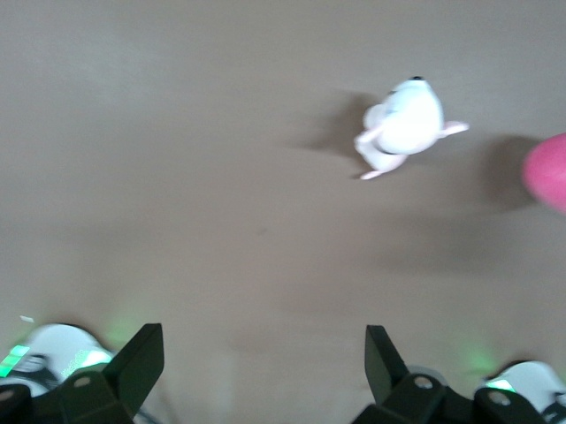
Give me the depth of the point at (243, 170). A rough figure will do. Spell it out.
twenty-six inches

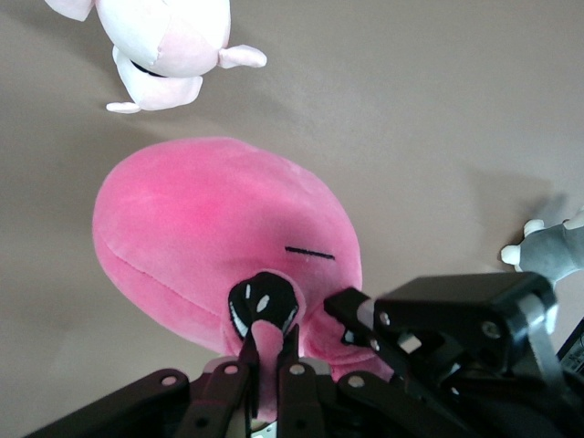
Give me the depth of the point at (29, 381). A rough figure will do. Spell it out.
nineteen inches

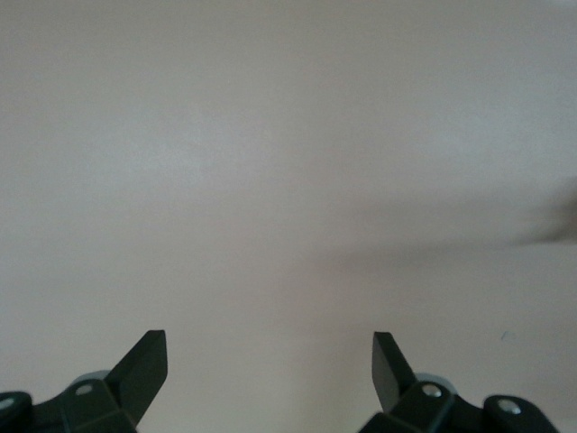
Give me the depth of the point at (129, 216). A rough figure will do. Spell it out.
twenty-five inches

